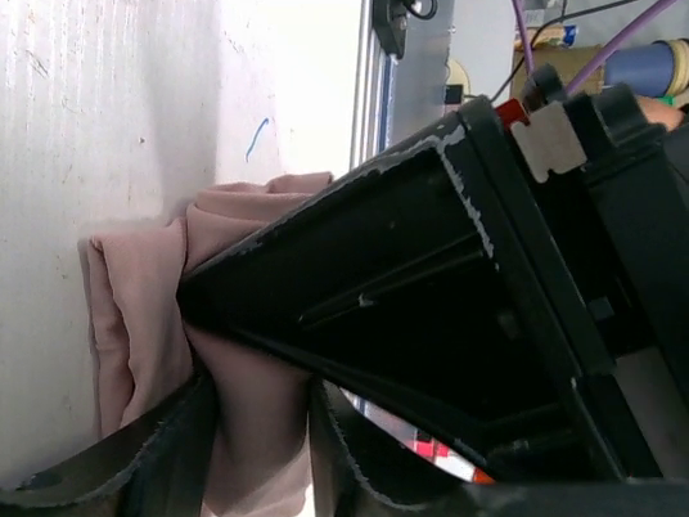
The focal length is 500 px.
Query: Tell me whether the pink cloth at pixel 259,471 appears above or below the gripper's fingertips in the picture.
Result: below
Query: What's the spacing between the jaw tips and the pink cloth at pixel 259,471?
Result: around 0.026 metres
